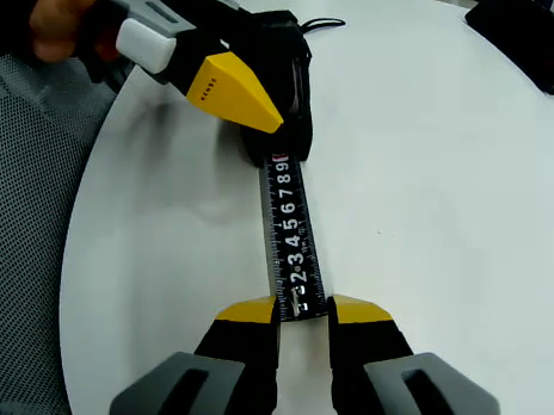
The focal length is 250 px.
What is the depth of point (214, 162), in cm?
17.6
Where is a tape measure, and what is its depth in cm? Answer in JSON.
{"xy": [290, 246], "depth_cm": 12.4}
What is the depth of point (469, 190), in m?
0.156
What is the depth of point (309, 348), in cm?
11.0
